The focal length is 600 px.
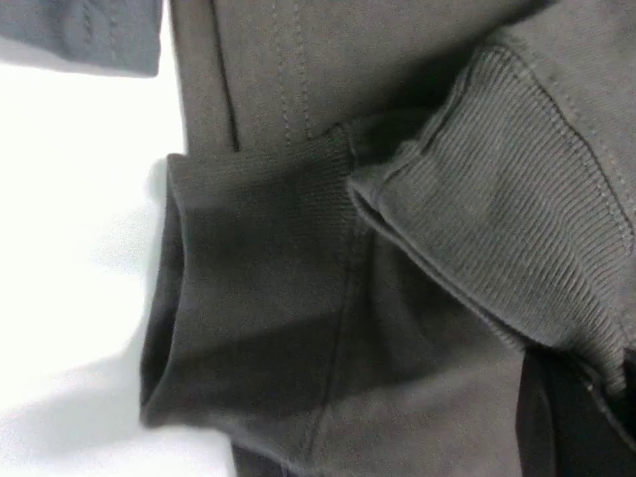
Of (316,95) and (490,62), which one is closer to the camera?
(490,62)

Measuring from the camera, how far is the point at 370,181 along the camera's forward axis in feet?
0.39

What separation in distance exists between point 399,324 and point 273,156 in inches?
2.68

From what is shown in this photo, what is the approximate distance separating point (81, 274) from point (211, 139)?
0.06 m

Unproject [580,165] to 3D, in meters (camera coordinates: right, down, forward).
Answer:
(0.054, -0.015, 0.121)

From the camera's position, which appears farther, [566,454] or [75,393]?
[75,393]

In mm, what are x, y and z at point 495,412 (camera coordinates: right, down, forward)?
(62, 61, 206)

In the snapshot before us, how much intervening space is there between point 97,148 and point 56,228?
27mm

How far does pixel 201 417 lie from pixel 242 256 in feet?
0.18

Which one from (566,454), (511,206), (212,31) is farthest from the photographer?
(212,31)

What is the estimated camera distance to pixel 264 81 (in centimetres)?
17.5

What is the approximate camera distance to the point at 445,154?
0.12 meters

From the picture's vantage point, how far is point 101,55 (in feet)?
0.54

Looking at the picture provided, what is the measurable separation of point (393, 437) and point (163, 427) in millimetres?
77

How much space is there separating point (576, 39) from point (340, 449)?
0.15 metres

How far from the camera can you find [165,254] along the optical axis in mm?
185

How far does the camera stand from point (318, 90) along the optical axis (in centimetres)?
17.7

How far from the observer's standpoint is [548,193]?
0.12 meters

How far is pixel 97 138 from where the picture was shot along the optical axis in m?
0.18

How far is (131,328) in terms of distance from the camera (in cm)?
19.5

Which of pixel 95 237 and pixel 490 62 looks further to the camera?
pixel 95 237

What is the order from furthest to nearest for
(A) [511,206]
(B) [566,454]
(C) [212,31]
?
(C) [212,31], (A) [511,206], (B) [566,454]

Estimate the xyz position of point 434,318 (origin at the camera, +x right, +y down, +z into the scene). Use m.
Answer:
(0.038, 0.027, 0.195)
